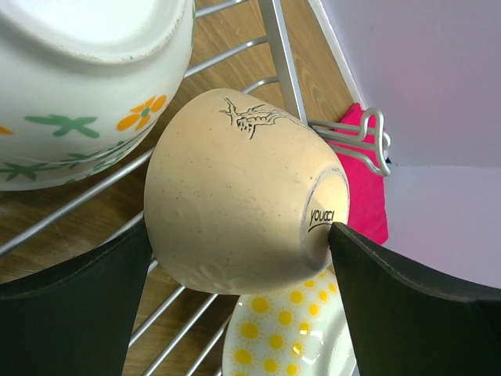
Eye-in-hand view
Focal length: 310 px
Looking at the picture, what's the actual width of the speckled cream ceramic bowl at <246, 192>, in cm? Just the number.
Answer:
8.3
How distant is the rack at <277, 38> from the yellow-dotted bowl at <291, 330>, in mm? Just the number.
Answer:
167
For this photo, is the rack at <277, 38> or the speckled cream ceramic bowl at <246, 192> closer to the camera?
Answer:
speckled cream ceramic bowl
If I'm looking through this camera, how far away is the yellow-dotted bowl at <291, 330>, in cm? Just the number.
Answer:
18.0
